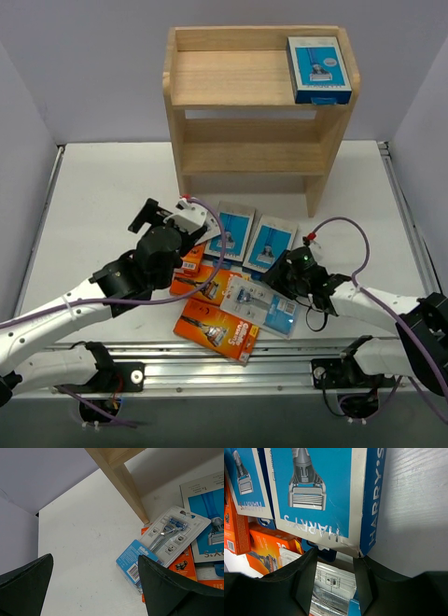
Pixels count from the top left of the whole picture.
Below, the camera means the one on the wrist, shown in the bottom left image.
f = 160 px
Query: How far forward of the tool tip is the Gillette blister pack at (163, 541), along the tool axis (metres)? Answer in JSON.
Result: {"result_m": 0.127}
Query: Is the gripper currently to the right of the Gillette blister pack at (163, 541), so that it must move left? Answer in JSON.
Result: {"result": false}
